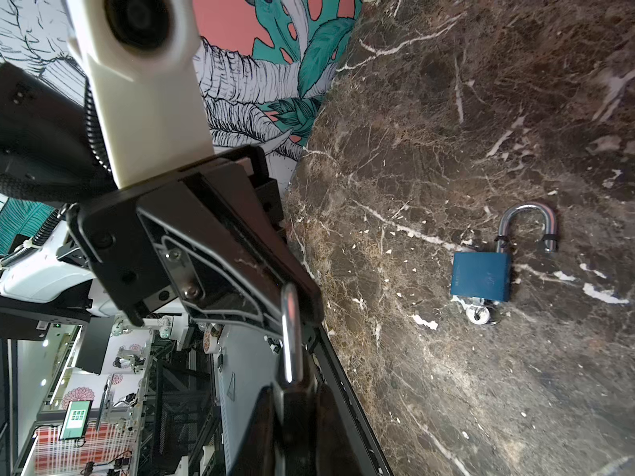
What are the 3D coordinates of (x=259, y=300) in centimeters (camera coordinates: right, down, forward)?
(-2.0, 2.0, 8.7)

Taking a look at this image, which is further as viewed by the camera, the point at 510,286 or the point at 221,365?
the point at 221,365

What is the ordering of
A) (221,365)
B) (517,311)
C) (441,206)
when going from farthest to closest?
(221,365), (441,206), (517,311)

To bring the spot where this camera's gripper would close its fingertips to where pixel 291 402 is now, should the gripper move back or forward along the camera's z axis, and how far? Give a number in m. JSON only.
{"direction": "back", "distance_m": 0.023}

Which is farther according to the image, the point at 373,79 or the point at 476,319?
the point at 373,79

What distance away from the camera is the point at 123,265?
0.112 metres

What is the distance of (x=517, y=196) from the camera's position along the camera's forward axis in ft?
0.839

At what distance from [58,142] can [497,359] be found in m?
0.346

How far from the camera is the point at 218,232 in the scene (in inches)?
3.77

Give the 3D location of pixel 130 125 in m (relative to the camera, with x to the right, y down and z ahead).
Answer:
(-0.078, -0.044, 0.105)

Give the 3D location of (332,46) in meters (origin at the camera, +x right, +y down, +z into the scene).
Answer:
(0.030, -0.400, 0.615)

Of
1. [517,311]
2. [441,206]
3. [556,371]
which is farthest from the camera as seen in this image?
[441,206]

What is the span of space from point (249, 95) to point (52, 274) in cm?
49.4

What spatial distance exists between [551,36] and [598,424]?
0.290 metres

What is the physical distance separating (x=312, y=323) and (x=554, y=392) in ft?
0.725

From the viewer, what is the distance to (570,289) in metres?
0.213

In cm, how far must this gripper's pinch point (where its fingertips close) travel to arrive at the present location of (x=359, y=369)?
29.4

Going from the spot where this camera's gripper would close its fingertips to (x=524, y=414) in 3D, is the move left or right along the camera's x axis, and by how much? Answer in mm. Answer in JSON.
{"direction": "right", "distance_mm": 167}

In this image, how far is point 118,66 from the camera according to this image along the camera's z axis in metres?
0.083

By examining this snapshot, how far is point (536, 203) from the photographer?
0.235 meters

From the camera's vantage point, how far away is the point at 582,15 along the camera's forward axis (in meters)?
0.249

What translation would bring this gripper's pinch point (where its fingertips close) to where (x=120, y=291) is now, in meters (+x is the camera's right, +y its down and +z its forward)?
(-0.083, -0.030, 0.025)

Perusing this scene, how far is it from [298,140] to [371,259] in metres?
0.422

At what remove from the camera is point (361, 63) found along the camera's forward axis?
0.509 m

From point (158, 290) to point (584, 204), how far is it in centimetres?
29.6

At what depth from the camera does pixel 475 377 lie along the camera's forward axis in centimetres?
24.8

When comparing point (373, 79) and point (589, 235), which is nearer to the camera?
point (589, 235)
